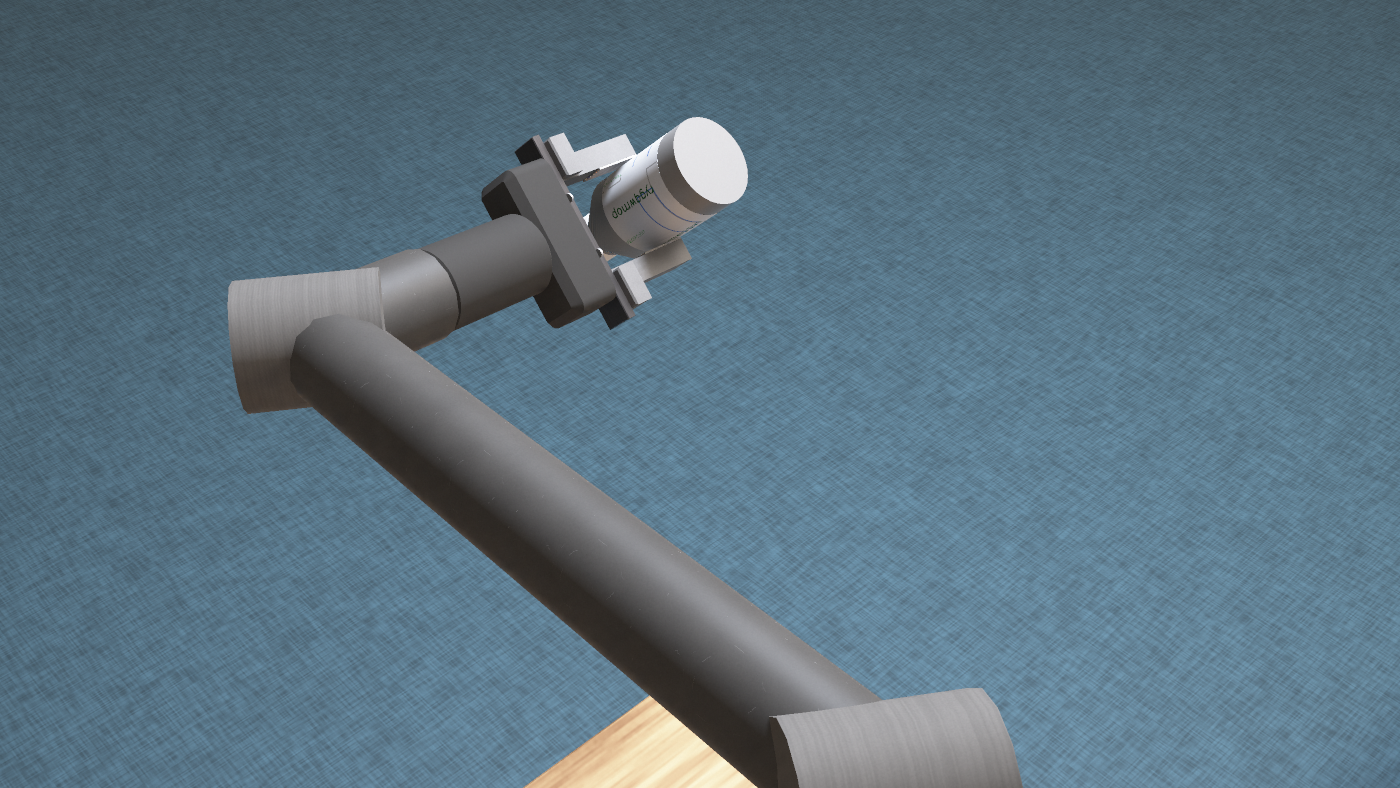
Prompt: Tell me the distance from the camera to the bottle at pixel column 667, row 189.
A) 0.52 m
B) 0.84 m
Response: B

Prompt: How far from the camera would you say the point at column 447, row 720 is?
A) 1.79 m
B) 3.03 m
Response: A

Prompt: From the camera's point of view, is the point at column 670, row 160 or the point at column 783, row 514 farther away?
A) the point at column 783, row 514
B) the point at column 670, row 160
Response: A

Prompt: Guess how far the point at column 758, row 619 is from the lens.
A) 0.53 m
B) 1.16 m
C) 0.11 m
D) 0.24 m
Response: A

